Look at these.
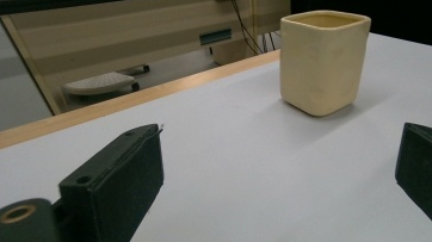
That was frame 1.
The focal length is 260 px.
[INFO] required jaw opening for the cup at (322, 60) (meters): 0.097
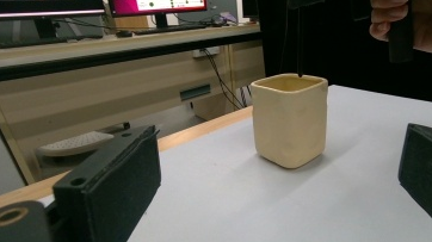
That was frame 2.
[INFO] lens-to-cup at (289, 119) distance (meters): 0.307
